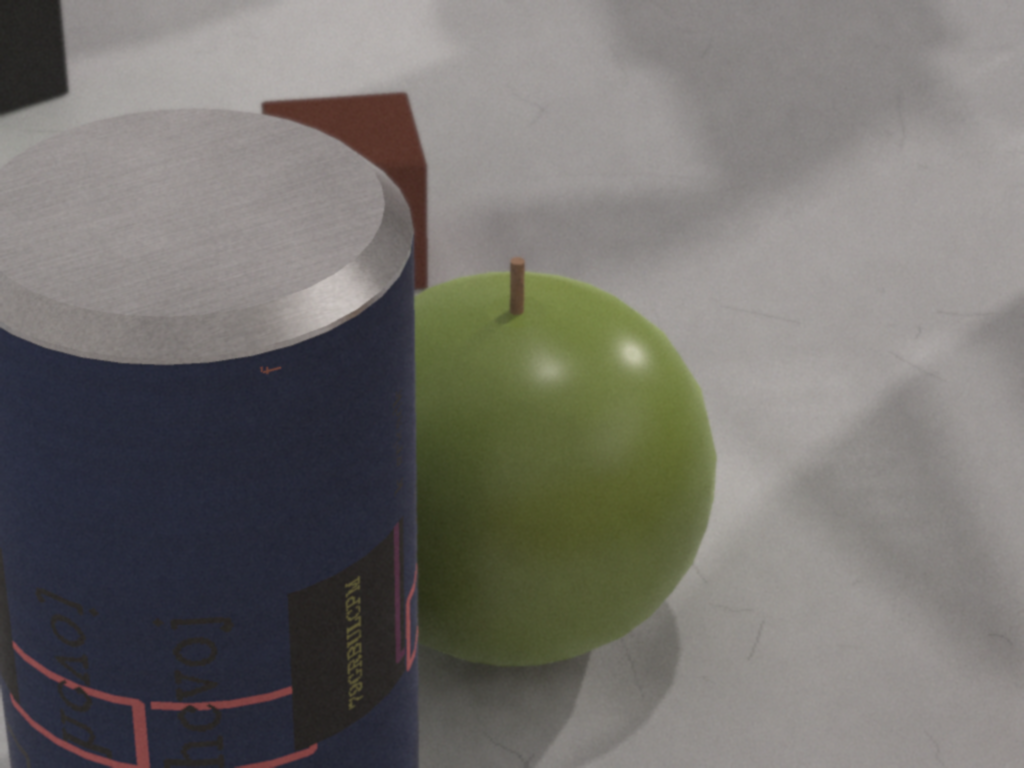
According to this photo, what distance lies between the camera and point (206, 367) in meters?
0.360

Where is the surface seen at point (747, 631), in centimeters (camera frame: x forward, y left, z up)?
(49.8, -4.3, -4.6)

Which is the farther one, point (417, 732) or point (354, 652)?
point (417, 732)

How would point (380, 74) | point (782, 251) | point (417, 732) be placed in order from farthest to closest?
1. point (380, 74)
2. point (782, 251)
3. point (417, 732)

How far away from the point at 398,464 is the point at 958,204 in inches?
10.53

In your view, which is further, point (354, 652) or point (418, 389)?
point (418, 389)

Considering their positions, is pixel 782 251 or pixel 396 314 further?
pixel 782 251

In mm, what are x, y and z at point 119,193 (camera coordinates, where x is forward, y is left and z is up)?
(386, 56, 27)

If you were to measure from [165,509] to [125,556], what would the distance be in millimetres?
11

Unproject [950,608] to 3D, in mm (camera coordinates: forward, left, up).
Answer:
(505, -82, -42)

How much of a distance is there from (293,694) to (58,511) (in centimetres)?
4.6

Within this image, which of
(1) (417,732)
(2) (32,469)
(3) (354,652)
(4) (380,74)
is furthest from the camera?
(4) (380,74)

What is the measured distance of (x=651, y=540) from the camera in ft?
1.504

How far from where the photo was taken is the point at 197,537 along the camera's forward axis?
376 mm

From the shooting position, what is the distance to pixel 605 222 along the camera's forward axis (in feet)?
2.031

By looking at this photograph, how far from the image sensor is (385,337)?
37.8cm

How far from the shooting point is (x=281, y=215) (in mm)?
382

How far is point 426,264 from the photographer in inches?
23.22

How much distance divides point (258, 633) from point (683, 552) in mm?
104

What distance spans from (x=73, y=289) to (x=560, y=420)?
0.361 feet

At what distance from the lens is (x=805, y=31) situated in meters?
0.700

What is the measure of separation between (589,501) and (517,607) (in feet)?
0.074

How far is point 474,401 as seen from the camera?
451 millimetres
